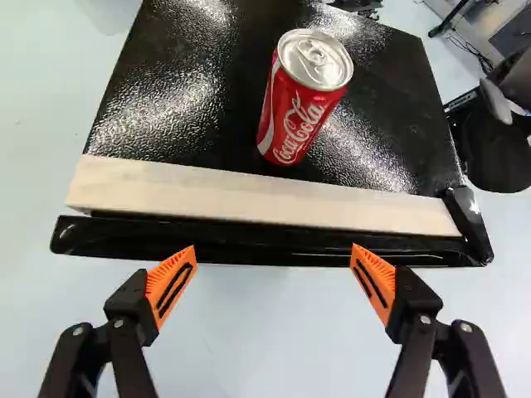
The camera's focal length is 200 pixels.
[INFO] 3D dist the red drink can to the black fridge door: 12.5 centimeters.
[INFO] farther object (the black fridge door | the red drink can): The black fridge door.
[INFO] required jaw opening for the red drink can: 5.3 centimeters.
